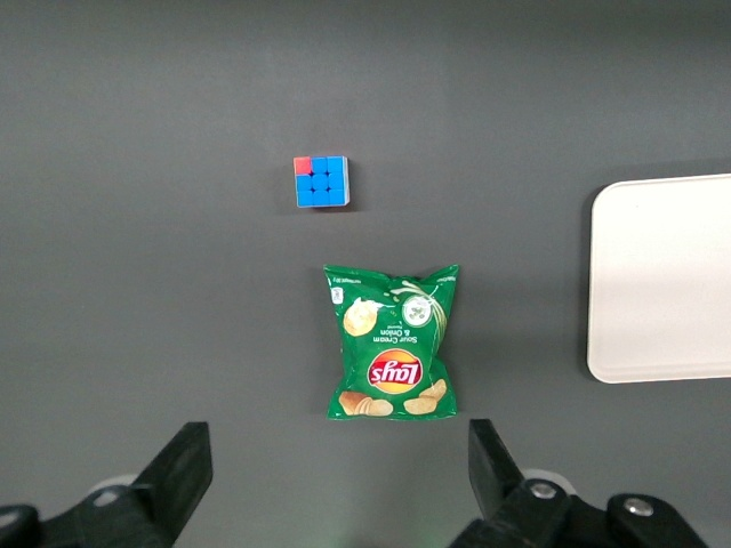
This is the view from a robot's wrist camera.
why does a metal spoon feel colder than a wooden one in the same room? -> Metal conducts heat away from your hand faster than wood does.
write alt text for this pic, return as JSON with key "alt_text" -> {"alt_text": "A puzzle cube, a green bag of chips and a pale tray on a grey surface, with black gripper fingers at the bottom edge"}
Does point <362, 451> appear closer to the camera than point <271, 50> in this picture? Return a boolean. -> false
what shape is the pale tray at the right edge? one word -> rectangular
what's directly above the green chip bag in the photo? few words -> a mostly blue puzzle cube
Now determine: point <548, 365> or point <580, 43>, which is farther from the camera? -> Point <548, 365> is more distant.
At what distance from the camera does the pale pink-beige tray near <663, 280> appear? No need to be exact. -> Somewhere near 0.56 m.
